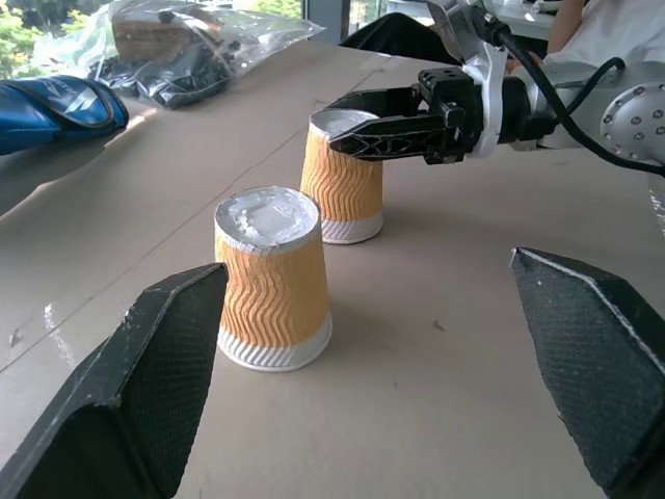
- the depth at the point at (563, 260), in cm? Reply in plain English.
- The point at (563, 260) appears at a camera distance of 8.5 cm.
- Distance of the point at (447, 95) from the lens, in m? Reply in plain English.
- The range from the camera to the point at (447, 95) is 0.250 m.
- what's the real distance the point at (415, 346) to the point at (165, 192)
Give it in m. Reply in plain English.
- Measured in 3D, the distance from the point at (415, 346) to the point at (165, 192) is 0.254 m.
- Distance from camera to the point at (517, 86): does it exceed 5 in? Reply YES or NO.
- YES
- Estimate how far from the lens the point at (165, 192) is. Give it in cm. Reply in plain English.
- The camera sees the point at (165, 192) at a depth of 36.2 cm.
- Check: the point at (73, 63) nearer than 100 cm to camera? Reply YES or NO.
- YES
